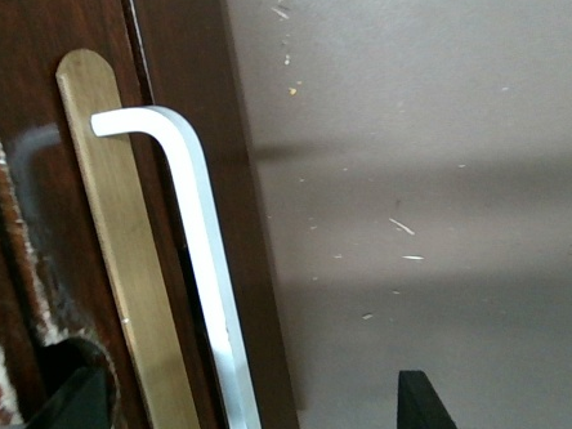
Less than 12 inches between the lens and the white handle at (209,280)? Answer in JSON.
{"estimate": true}
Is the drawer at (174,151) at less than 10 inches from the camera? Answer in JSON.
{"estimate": true}
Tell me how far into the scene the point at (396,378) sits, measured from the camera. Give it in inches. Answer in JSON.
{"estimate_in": 13.2}
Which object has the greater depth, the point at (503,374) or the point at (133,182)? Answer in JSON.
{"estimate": "point at (503,374)"}
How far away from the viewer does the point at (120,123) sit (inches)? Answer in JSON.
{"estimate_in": 6.2}
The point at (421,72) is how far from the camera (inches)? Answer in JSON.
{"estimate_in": 10.9}
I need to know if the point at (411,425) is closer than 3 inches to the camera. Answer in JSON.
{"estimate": false}
